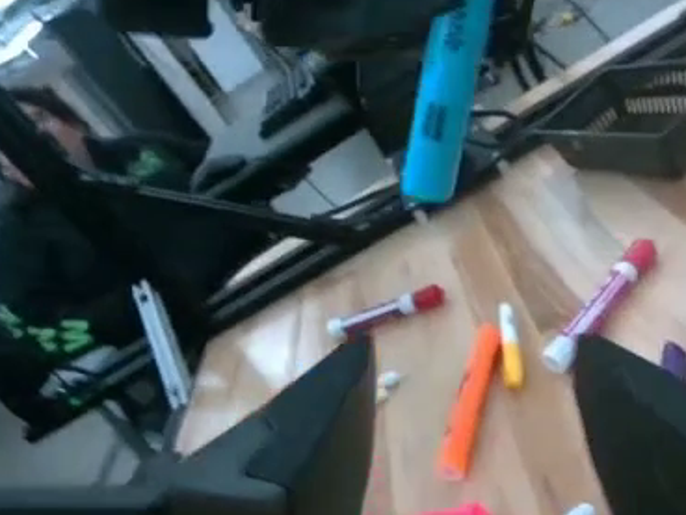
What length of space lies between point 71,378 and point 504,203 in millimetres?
622

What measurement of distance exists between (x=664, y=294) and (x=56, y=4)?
490.4 centimetres

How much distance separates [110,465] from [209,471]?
9.353 ft

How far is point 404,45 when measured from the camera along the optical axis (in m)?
0.22

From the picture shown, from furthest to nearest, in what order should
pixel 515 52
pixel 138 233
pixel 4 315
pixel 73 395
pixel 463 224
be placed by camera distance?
pixel 4 315
pixel 73 395
pixel 138 233
pixel 463 224
pixel 515 52

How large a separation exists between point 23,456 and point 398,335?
129.67 inches

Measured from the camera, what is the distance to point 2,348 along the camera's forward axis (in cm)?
80.6

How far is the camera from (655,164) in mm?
461

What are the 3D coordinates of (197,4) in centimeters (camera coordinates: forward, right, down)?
(22.4, -5.1, -9.1)

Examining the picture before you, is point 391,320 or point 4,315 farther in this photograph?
point 4,315

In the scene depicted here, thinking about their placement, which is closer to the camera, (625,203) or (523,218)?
(625,203)

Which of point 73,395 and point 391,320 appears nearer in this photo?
point 391,320

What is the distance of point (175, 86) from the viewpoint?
183.09 inches

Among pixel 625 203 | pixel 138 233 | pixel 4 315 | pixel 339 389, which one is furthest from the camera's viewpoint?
pixel 4 315

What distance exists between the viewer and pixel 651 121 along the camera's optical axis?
0.55 m

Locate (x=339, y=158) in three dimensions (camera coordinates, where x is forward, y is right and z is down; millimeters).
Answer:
(1117, -3, -181)

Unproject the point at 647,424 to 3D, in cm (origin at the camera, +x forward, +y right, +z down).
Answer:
(7.5, 4.0, 2.2)

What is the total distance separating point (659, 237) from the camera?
1.386 ft

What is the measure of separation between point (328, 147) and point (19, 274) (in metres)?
0.68

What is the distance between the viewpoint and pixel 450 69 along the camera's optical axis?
0.597 feet

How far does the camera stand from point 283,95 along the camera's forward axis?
1.25 m

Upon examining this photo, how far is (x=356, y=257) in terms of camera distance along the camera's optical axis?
2.319 ft

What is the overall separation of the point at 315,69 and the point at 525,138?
2.106ft
